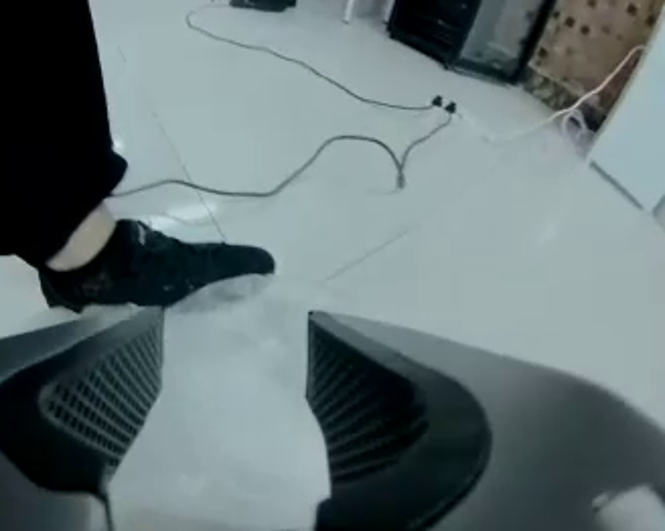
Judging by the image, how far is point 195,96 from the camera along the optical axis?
1.905 ft

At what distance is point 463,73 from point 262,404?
1.420m

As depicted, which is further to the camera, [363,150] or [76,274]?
[363,150]

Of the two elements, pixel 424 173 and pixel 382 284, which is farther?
pixel 424 173

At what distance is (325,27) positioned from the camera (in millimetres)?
1126

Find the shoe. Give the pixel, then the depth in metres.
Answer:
[165,260], 0.278 metres

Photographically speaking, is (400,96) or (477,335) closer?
(477,335)

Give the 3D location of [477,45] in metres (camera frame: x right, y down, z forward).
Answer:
(0.679, -0.849, 1.082)

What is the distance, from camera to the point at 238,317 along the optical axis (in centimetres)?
37.3

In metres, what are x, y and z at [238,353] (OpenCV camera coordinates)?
(-0.103, 0.106, 0.354)

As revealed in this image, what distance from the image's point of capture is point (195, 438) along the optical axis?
30.0 cm

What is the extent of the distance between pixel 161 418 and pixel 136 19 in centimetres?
135.7

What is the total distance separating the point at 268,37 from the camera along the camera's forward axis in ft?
2.953

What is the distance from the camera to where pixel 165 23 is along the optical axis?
789 millimetres

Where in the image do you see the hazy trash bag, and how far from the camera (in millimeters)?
(236,298), 381 millimeters

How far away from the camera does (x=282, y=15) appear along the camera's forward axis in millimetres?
1115

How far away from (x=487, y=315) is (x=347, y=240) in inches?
9.89

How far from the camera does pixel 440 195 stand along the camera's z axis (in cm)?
62.3

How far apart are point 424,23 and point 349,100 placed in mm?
824
